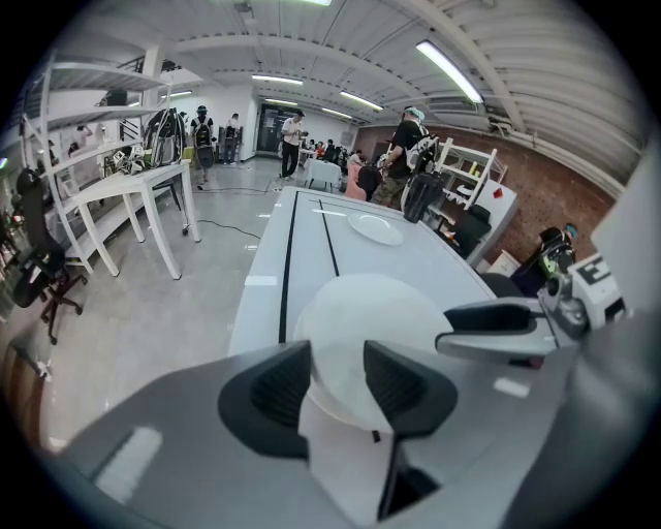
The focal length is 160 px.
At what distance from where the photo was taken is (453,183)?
2.620 m

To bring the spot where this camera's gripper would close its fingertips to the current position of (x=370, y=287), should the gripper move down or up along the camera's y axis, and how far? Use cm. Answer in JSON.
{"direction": "up", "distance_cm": 3.1}

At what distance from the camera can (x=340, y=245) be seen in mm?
300

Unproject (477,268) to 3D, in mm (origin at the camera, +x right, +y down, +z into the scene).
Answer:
(2679, 78, 2343)

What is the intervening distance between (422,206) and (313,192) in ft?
1.355

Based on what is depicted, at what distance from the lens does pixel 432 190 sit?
0.485 metres

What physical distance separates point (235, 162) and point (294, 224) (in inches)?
234.52

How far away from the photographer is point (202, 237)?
134.6 centimetres

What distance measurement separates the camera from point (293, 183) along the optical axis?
3.395 metres

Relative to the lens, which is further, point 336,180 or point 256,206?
point 336,180

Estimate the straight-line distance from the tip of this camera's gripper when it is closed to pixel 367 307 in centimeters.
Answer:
3.4

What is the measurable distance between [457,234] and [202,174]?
4.851 meters

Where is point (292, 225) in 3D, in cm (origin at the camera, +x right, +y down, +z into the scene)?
(-8.9, -7.9, 31.2)

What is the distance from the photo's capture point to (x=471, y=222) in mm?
1833

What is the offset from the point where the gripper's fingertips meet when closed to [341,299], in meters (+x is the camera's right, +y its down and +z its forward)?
(-0.003, -0.024, 0.020)

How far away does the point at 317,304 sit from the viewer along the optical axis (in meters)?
0.123

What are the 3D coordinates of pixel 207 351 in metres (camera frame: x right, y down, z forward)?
(-0.755, 0.517, 0.689)

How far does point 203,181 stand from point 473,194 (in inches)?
198.42

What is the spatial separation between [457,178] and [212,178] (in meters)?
5.329

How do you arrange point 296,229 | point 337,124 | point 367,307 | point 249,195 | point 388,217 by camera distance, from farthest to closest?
point 337,124, point 249,195, point 388,217, point 296,229, point 367,307

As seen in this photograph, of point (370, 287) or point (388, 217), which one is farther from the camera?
point (388, 217)

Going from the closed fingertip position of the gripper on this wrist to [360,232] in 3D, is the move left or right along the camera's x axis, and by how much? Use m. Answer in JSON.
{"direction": "right", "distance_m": 0.051}

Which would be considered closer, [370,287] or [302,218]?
[370,287]

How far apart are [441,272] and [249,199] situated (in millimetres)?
2718

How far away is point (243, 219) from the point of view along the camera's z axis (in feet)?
5.762

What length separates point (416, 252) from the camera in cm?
36.8

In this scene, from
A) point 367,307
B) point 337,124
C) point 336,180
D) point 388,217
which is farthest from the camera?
point 337,124
